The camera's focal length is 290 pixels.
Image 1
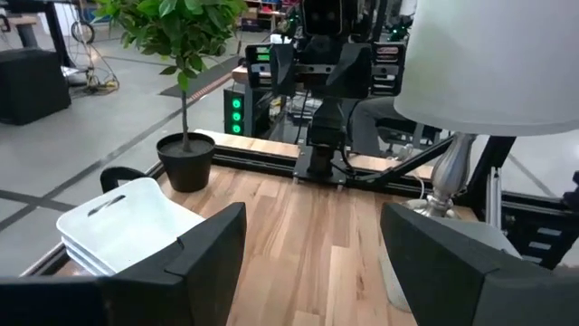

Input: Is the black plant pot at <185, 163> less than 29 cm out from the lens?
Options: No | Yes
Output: No
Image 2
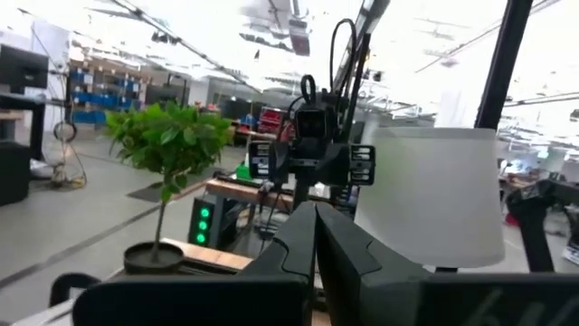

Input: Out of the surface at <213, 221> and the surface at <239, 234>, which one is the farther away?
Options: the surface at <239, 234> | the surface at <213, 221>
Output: the surface at <239, 234>
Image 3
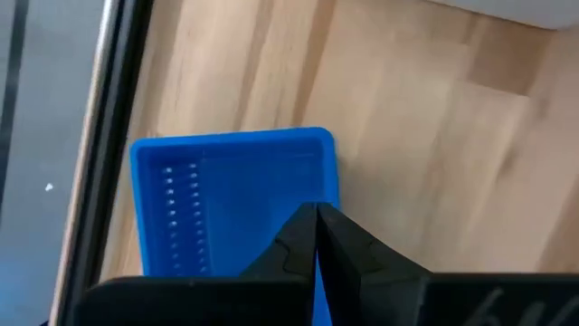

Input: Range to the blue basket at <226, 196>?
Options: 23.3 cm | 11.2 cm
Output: 23.3 cm
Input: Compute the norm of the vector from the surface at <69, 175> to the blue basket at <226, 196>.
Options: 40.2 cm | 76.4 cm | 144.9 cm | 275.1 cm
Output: 144.9 cm
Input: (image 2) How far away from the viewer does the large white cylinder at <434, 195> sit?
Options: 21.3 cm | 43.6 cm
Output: 43.6 cm
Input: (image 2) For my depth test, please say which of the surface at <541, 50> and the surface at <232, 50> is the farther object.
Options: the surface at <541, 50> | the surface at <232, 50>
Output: the surface at <232, 50>
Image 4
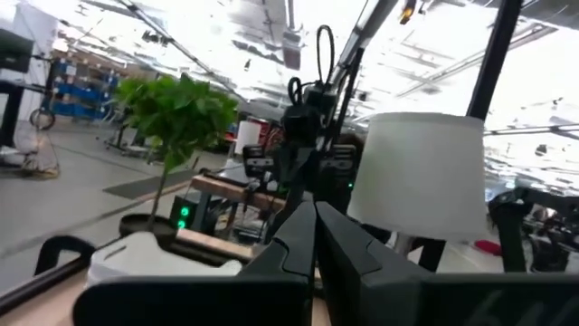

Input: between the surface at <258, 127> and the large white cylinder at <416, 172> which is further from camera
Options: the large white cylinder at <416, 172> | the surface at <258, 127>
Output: the surface at <258, 127>
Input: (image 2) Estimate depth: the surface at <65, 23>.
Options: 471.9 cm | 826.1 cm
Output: 471.9 cm
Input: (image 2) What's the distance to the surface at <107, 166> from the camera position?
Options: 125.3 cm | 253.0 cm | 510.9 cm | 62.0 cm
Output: 510.9 cm
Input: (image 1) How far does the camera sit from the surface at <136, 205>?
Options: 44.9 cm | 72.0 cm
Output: 44.9 cm
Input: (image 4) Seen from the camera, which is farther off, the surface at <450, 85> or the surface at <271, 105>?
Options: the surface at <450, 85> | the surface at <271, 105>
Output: the surface at <271, 105>
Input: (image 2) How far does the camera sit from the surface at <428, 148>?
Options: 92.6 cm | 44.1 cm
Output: 44.1 cm
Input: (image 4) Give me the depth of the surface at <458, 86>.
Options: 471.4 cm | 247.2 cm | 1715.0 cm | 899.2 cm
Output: 471.4 cm
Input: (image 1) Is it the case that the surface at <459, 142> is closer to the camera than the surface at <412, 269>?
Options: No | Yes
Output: No
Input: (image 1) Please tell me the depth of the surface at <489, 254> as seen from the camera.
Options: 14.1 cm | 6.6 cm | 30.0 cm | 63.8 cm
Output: 6.6 cm
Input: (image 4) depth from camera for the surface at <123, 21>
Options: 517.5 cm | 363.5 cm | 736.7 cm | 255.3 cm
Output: 517.5 cm
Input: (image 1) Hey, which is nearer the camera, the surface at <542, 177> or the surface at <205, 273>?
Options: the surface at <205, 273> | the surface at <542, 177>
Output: the surface at <205, 273>
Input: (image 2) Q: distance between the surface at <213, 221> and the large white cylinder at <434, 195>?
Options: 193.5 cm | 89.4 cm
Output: 193.5 cm
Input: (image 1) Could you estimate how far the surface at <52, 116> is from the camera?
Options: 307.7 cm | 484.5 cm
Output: 307.7 cm
